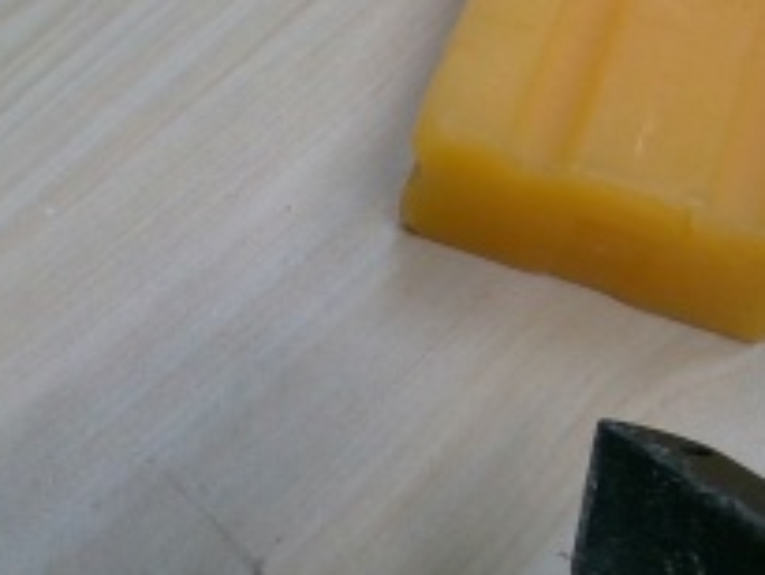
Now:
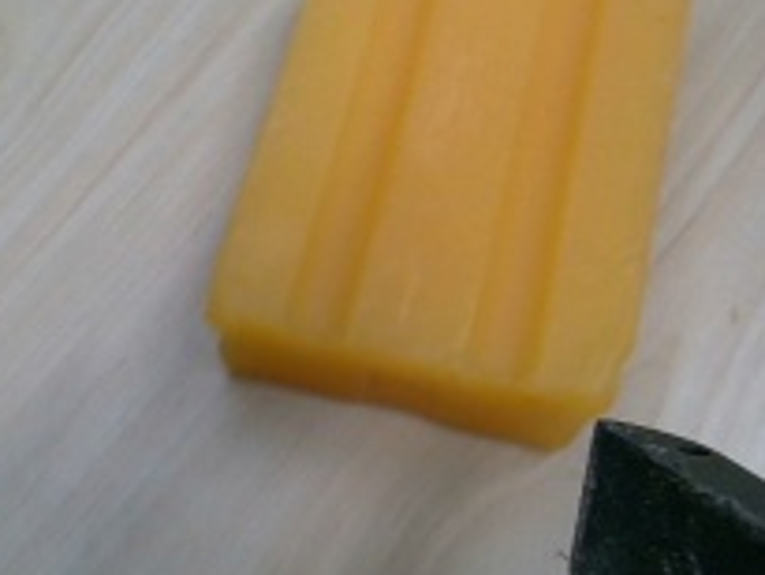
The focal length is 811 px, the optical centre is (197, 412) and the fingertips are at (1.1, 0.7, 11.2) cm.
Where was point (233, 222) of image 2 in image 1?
[441, 57]
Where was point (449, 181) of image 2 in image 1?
[694, 23]
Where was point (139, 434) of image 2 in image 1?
[301, 280]
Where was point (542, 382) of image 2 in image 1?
out of view
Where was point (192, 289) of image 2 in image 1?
[368, 144]
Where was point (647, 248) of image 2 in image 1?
out of view
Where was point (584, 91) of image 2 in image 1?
out of view
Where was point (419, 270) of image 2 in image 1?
[655, 112]
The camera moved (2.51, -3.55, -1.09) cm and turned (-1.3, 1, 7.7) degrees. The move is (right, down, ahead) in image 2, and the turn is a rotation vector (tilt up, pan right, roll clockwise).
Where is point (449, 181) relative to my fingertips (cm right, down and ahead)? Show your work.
Same point in image 1: (694, 23)
Lens distortion: small
Without the rotation = (694, 23) rotated by (1.3, -1, -7.7) degrees = (623, -58)
Disparity in y = -58 − 181 = -239 px
Pixels from centre = -58 − 412 = -470 px
Depth = (focal length × move down − pixels from centre × move ahead) ÷ disparity = (811 × (-3.55) − (-470) × (-1.09)) ÷ (-239) = (-2879.05 − 512.3) ÷ (-239) = -3391.35 ÷ (-239) = 14.2 cm
Right of the camera = (x − centre x) × depth ÷ focal length = (449 − 197) × 14.2 ÷ 811 = 4.4 cm
Down from the camera = (y − centre y) × depth ÷ focal length = (181 − 412) × 14.2 ÷ 811 = -4.0 cm
From the fingertips = (right, down, depth) − fingertips = (4.4, -4.0, 14.2) − (1.1, 0.7, 11.2) = (3.3, -4.7, 3.0) cm
Is that point where the fingertips would close? no
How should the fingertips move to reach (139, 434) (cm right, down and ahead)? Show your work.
Same point in image 1: (301, 280)
Lens distortion: small
Without the rotation = (301, 280) rotated by (1.3, -1, -7.7) degrees = (267, 250)
Disparity in y = 250 − 434 = -184 px
Pixels from centre = 250 − 412 = -162 px
Depth = (focal length × move down − pixels from centre × move ahead) ÷ disparity = (811 × (-3.55) − (-162) × (-1.09)) ÷ (-184) = (-2879.05 − 176.58) ÷ (-184) = -3055.63 ÷ (-184) = 16.6 cm
Right of the camera = (x − centre x) × depth ÷ focal length = (139 − 197) × 16.6 ÷ 811 = -1.2 cm
Down from the camera = (y − centre y) × depth ÷ focal length = (434 − 412) × 16.6 ÷ 811 = 0.5 cm
From the fingertips = (right, down, depth) − fingertips = (-1.2, 0.5, 16.6) − (1.1, 0.7, 11.2) = (-2.3, -0.2, 5.4) cm
Is that point where the fingertips would close? no
